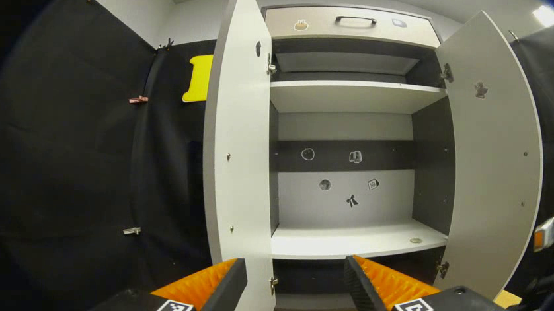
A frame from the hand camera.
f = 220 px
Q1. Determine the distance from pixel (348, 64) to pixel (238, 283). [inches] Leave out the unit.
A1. 29

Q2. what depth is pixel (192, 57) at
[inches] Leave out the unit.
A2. 40

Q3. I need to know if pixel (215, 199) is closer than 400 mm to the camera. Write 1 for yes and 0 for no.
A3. 1

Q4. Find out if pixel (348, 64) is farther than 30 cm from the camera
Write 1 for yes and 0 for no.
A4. 1

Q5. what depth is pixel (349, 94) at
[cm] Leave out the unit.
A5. 52

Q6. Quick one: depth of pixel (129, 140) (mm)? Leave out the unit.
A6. 830

